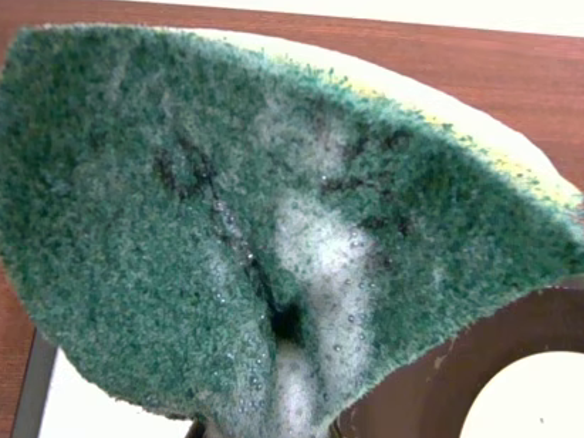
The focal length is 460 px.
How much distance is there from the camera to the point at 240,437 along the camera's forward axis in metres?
0.064

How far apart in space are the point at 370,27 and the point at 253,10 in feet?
0.413

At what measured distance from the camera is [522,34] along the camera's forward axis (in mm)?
528

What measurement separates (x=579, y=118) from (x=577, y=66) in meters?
0.076

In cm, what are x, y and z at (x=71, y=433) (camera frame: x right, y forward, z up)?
(-13.8, 27.7, -13.4)

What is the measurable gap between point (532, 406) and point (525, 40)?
1.282ft

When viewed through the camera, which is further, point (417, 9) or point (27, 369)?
point (417, 9)

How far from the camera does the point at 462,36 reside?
1.688 feet

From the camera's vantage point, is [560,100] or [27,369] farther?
[560,100]

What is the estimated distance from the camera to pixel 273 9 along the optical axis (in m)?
0.502

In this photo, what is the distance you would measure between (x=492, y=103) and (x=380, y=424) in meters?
0.333

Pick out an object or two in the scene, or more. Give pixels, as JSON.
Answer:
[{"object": "sponge", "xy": [267, 229]}]

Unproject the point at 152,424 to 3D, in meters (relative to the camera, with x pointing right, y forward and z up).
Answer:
(-0.089, 0.287, -0.132)

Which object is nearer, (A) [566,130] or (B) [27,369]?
(B) [27,369]

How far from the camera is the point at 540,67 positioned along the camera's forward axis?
20.02 inches

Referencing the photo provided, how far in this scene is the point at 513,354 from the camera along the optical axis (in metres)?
0.354

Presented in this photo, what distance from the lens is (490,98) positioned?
0.477 metres

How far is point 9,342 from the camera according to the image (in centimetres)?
31.1
